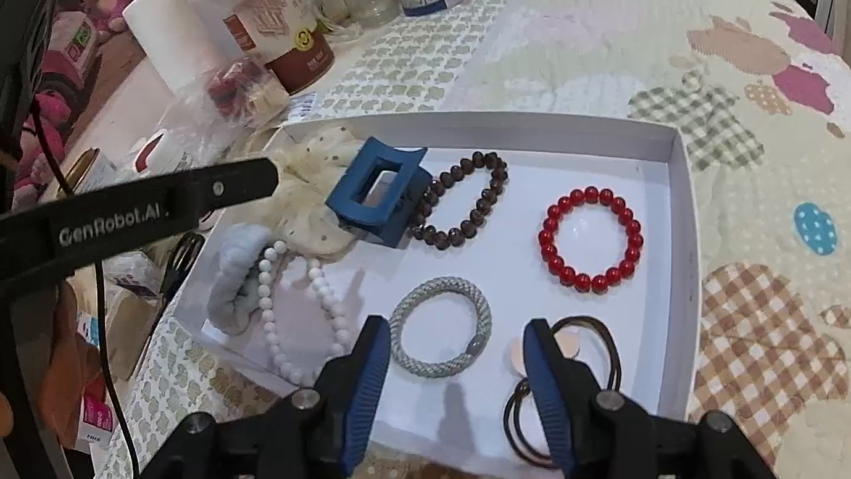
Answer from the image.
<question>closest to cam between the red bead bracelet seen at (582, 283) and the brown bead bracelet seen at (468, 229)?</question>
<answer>the red bead bracelet</answer>
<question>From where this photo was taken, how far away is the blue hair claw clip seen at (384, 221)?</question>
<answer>22.4 centimeters</answer>
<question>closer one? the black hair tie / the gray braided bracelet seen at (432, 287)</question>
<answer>the black hair tie</answer>
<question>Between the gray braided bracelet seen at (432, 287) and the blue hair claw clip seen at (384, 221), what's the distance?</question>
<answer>4.9 centimeters</answer>
